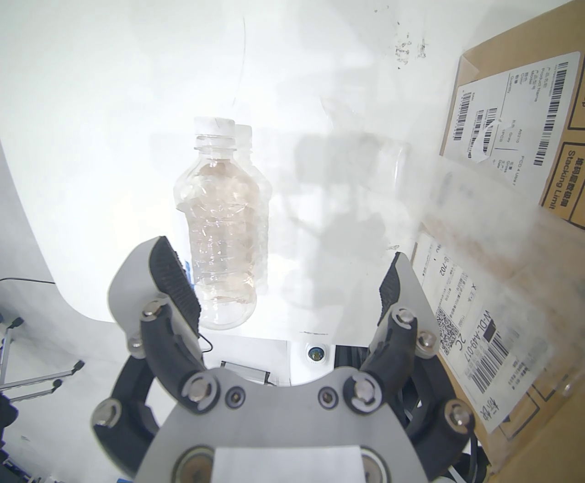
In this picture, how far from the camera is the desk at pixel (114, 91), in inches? ~7.1 inches
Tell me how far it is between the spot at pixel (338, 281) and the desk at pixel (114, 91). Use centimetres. ~28.4 centimetres
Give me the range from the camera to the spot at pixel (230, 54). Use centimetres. ~16.5 centimetres
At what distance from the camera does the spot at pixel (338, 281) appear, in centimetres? ~24.9 centimetres
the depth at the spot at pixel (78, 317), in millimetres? ~1146 millimetres
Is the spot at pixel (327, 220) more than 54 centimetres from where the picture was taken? no
